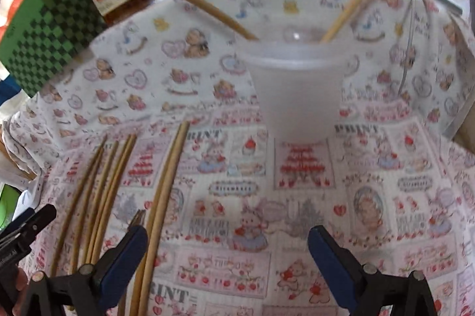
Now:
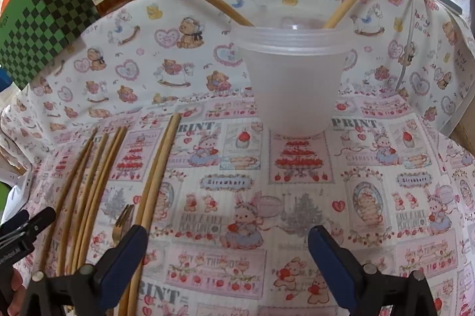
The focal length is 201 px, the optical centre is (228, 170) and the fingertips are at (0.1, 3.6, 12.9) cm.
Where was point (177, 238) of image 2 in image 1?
[187, 241]
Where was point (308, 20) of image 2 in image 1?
[310, 29]
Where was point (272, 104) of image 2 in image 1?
[276, 113]
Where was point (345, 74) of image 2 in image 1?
[348, 80]
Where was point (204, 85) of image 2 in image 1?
[211, 93]
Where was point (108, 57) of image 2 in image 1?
[117, 66]
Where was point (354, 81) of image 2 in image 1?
[357, 86]
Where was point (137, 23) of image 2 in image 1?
[144, 34]
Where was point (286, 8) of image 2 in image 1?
[288, 17]
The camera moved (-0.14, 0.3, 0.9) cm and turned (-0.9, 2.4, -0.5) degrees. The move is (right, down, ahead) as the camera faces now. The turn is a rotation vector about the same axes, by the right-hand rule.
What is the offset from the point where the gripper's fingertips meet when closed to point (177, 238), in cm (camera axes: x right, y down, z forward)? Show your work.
In image 1: (187, 241)
Lens distortion: small
Without the rotation = (187, 241) rotated by (0.9, -2.4, 0.5) degrees = (178, 238)
Disparity in x = 178 - 177 = 1 px, too small to triangulate
Depth by eye ≈ 14.7 cm
Right of the camera ≈ -3.9 cm
Down from the camera ≈ 5.3 cm
Offset = (right, down, depth) - fingertips = (-3.9, 5.3, 14.7) - (0.1, 3.6, 12.9) = (-4.0, 1.7, 1.8) cm
Between the fingers? no
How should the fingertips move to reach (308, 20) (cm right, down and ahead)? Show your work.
In image 1: (310, 29)
Lens distortion: too large to triangulate
Depth by eye ≈ 14.0 cm
Right of the camera ≈ 7.7 cm
Down from the camera ≈ -14.3 cm
Offset = (right, down, depth) - fingertips = (7.7, -14.3, 14.0) - (0.1, 3.6, 12.9) = (7.6, -17.9, 1.1) cm
Between the fingers? no
